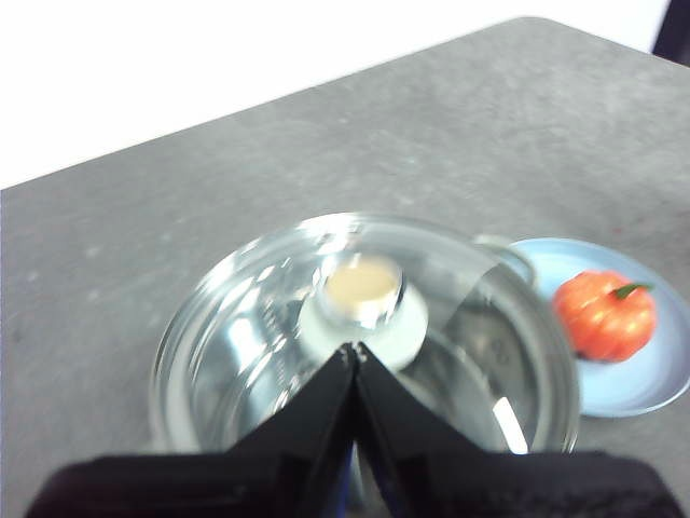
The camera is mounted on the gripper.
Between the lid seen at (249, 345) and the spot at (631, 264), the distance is 15.4 inches.
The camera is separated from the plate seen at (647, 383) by 16.3 inches.
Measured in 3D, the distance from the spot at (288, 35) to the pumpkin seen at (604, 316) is 25.4 inches.
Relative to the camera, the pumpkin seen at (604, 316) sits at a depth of 15.8 inches.
